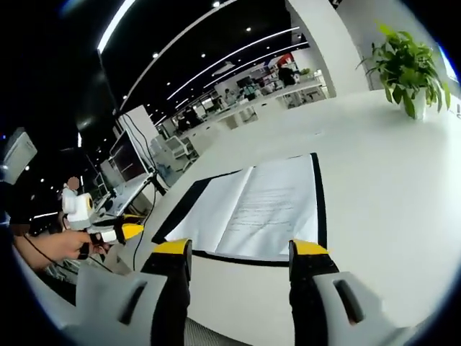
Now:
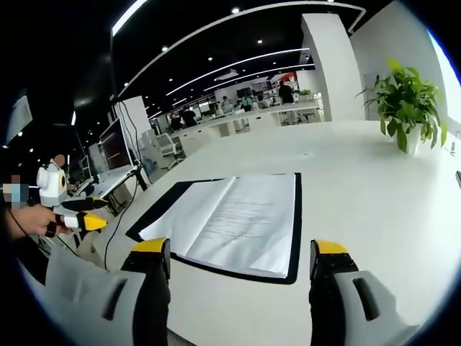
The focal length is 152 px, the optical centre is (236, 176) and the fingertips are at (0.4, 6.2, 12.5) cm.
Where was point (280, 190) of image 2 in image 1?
[299, 173]
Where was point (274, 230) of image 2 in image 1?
[299, 213]
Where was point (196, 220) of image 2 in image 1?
[220, 215]
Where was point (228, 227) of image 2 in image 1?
[254, 217]
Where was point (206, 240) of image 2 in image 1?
[233, 233]
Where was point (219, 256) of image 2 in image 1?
[248, 247]
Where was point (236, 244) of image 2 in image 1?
[264, 232]
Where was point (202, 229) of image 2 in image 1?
[228, 223]
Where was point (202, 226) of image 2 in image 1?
[227, 220]
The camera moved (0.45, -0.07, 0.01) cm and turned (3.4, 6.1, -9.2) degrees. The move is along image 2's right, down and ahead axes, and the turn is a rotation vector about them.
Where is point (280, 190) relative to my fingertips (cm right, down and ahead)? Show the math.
Match in image 1: (299, 173)
Lens distortion: small
Corrected for the turn = (299, 173) rotated by (-3.4, -6.1, 9.2) degrees = (280, 190)
Disparity in x = 280 - 280 = 0 px, too small to triangulate
Depth ≈ 36.2 cm
Right of the camera ≈ 10.8 cm
Down from the camera ≈ 3.5 cm
From the fingertips = (right, down, depth) - fingertips = (10.8, 3.5, 36.2) - (0.4, 6.2, 12.5) = (10.4, -2.7, 23.7) cm
Is that point where the fingertips would close? no
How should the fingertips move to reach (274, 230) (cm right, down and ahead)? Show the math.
Match in image 1: (299, 213)
Lens distortion: small
Corrected for the turn = (299, 213) rotated by (-3.4, -6.1, 9.2) degrees = (275, 229)
Disparity in x = 275 - 274 = 1 px, too small to triangulate
Depth ≈ 25.3 cm
Right of the camera ≈ 6.8 cm
Down from the camera ≈ 9.6 cm
From the fingertips = (right, down, depth) - fingertips = (6.8, 9.6, 25.3) - (0.4, 6.2, 12.5) = (6.4, 3.4, 12.8) cm
Is that point where the fingertips would close? no
